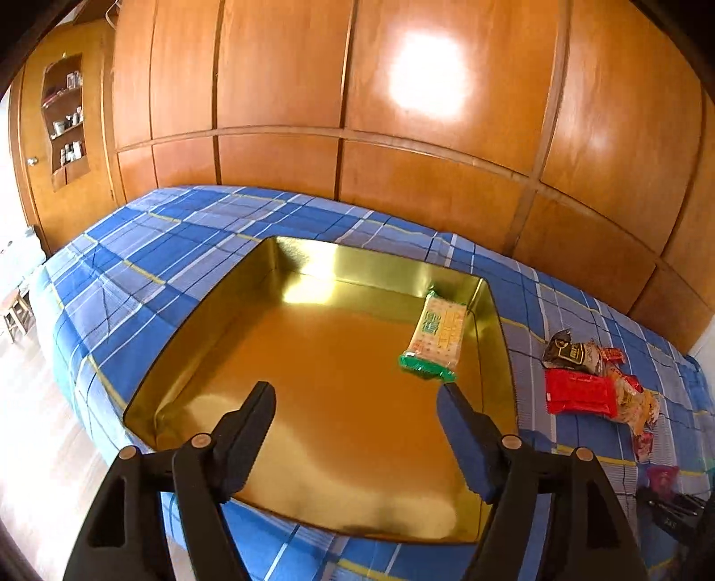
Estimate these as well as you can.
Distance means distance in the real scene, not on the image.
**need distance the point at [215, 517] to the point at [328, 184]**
approx. 61.3 cm

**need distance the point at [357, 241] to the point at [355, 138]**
approx. 24.0 cm

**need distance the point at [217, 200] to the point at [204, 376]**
approx. 49.1 cm

